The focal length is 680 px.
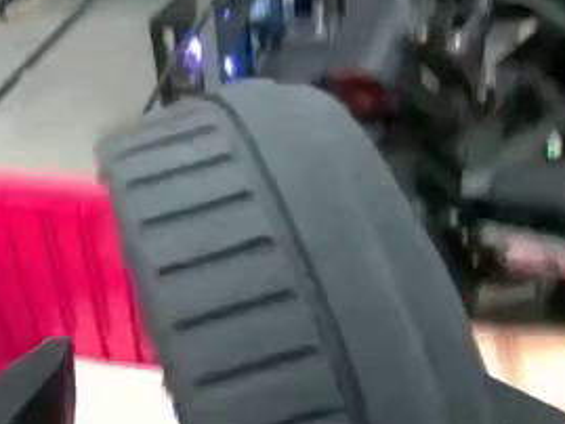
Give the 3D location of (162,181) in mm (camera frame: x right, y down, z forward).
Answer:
(-13, -3, 71)

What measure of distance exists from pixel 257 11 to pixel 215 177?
3.048 metres

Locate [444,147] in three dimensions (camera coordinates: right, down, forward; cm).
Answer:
(6.1, -2.5, 28.3)

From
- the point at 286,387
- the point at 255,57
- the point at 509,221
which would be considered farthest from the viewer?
the point at 255,57

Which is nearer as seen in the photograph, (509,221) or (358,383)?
(358,383)

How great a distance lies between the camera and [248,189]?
7.0 centimetres

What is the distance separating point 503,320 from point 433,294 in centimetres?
63.9

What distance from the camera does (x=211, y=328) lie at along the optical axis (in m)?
0.064

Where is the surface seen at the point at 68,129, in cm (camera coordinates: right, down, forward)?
(-94.2, -36.6, 289.6)

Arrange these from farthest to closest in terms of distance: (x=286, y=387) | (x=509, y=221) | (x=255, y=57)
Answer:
(x=255, y=57) > (x=509, y=221) > (x=286, y=387)

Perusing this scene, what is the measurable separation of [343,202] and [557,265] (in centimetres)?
20.1

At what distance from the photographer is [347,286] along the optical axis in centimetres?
6.6

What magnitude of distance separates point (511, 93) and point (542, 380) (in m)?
0.403

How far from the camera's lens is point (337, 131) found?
0.075 meters

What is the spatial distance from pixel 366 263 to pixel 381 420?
1.5 centimetres

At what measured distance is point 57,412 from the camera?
0.086m

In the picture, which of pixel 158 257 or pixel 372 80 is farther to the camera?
pixel 372 80

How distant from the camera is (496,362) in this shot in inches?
24.90

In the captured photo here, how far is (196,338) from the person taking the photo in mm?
64

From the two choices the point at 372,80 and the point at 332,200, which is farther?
the point at 372,80

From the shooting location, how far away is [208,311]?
0.065 m

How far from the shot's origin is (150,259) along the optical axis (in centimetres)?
6.7

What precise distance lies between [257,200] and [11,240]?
500 mm
